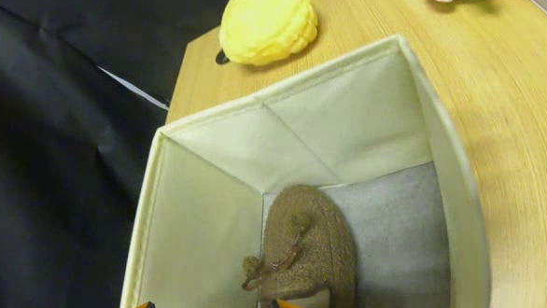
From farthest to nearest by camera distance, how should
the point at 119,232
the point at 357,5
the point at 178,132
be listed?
the point at 119,232, the point at 357,5, the point at 178,132

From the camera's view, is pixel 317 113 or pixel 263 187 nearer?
pixel 317 113

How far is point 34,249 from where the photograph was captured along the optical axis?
1.784 ft

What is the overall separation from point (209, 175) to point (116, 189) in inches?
25.80

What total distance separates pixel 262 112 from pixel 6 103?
30.51 inches

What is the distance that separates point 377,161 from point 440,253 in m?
0.104

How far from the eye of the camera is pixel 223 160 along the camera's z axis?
0.817ft

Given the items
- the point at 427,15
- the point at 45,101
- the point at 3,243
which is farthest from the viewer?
the point at 45,101

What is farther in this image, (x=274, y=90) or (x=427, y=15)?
(x=427, y=15)

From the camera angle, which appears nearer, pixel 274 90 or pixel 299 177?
pixel 274 90

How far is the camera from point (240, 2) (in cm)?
40.3

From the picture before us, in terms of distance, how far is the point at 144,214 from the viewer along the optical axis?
0.186 metres

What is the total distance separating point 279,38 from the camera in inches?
15.27

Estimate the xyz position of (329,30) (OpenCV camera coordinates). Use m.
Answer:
(0.095, -0.220, 0.439)

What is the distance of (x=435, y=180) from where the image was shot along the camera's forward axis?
9.51 inches

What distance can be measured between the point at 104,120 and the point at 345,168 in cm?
72.0

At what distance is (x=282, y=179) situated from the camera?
0.922 feet

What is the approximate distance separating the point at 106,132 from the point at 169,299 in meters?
0.717

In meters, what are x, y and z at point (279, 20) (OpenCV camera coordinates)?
(0.017, -0.206, 0.378)

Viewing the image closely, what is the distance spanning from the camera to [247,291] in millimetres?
254

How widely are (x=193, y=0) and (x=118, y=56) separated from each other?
31.5 centimetres

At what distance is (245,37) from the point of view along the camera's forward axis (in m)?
0.396

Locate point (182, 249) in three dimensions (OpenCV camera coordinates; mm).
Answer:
(-64, 79, 203)
